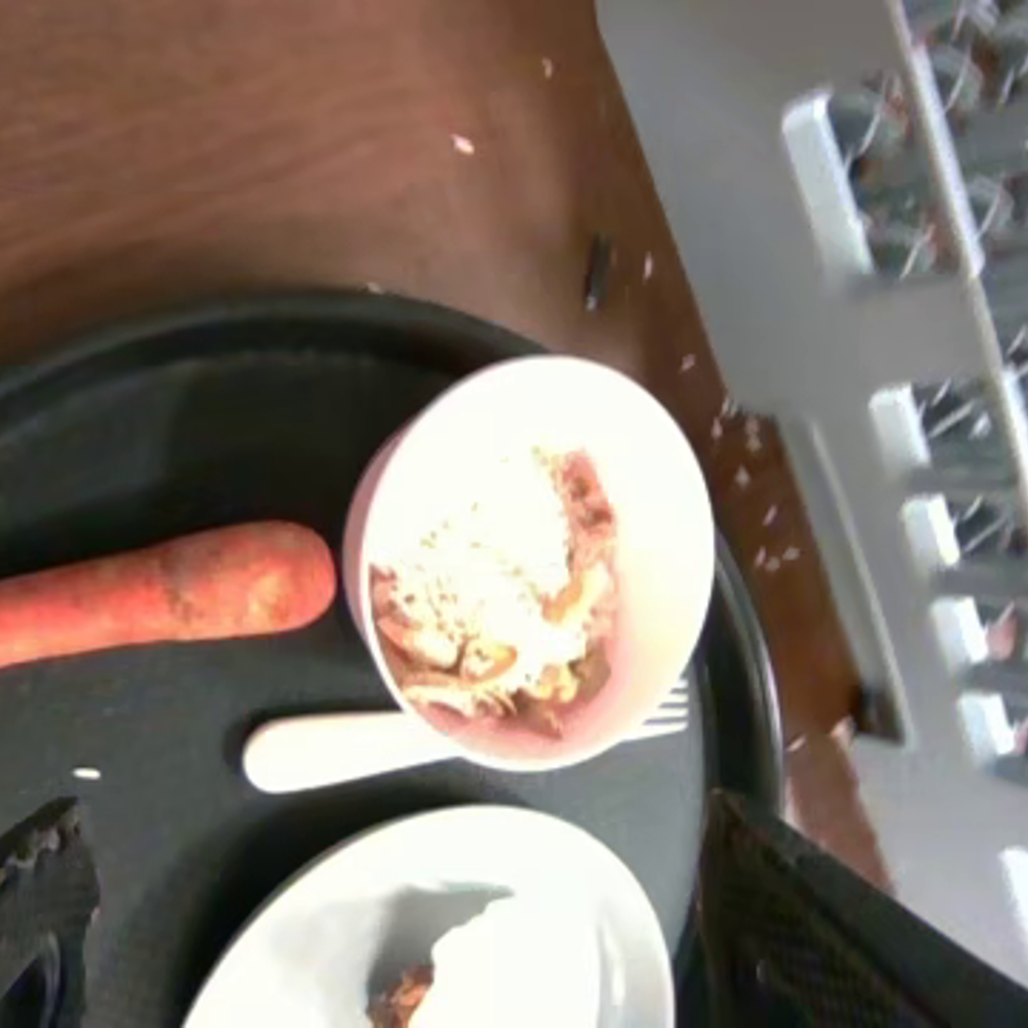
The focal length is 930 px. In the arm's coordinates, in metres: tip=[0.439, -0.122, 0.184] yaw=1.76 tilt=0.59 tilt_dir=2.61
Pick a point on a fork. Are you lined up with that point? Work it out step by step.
Fork: at (309, 752)
Spot straight below the gripper: (152, 625)
Offset right in the image ≈ 0.051 m
Offset up in the image ≈ -0.045 m
Image right, in the arm's axes = (cos(yaw), sin(yaw)) = (cos(1.76), sin(1.76)) = (-0.188, 0.982)
Image up, in the arm's axes = (-sin(yaw), cos(yaw)) = (-0.982, -0.188)
Move = offset right · image right + offset up · image up = 0.051 · (-0.188, 0.982) + (-0.045) · (-0.982, -0.188) = (0.035, 0.059) m
Target = tip + move = (0.439, -0.122) + (0.035, 0.059) = (0.474, -0.063) m
Distance to move = √(0.035² + 0.059²) = 0.069 m
Lined up (within 0.02 m)? 0.069 ≥ 0.02, so no
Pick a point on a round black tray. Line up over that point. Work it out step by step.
Round black tray: at (209, 415)
Spot straight below the gripper: (152, 625)
Offset right in the image ≈ 0.020 m
Offset up in the image ≈ 0.058 m
Image right, in the arm's axes = (cos(yaw), sin(yaw)) = (cos(1.76), sin(1.76)) = (-0.188, 0.982)
Image up, in the arm's axes = (-sin(yaw), cos(yaw)) = (-0.982, -0.188)
Move = offset right · image right + offset up · image up = 0.020 · (-0.188, 0.982) + 0.058 · (-0.982, -0.188) = (-0.061, 0.009) m
Target = tip + move = (0.439, -0.122) + (-0.061, 0.009) = (0.378, -0.113) m
Distance to move = √((-0.061)² + 0.009²) = 0.062 m
Lined up to begin with (within 0.02 m)? 0.062 ≥ 0.02, so no
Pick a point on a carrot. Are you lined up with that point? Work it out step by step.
Carrot: at (235, 583)
Spot straight below the gripper: (152, 625)
Offset right in the image ≈ 0.021 m
Offset up in the image ≈ 0.011 m
Image right, in the arm's axes = (cos(yaw), sin(yaw)) = (cos(1.76), sin(1.76)) = (-0.188, 0.982)
Image up, in the arm's axes = (-sin(yaw), cos(yaw)) = (-0.982, -0.188)
Move = offset right · image right + offset up · image up = 0.021 · (-0.188, 0.982) + 0.011 · (-0.982, -0.188) = (-0.015, 0.019) m
Target = tip + move = (0.439, -0.122) + (-0.015, 0.019) = (0.424, -0.103) m
Distance to move = √((-0.015)² + 0.019²) = 0.024 m
Lined up (within 0.02 m)? 0.024 ≥ 0.02, so no
